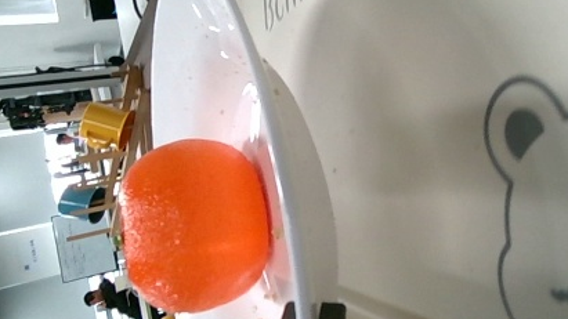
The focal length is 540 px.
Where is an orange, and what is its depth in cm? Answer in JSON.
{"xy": [191, 198], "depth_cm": 21.4}
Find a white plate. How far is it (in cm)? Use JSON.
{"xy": [216, 91], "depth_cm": 26.2}
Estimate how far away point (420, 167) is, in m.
0.219
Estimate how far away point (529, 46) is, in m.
0.159
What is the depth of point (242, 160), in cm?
23.7
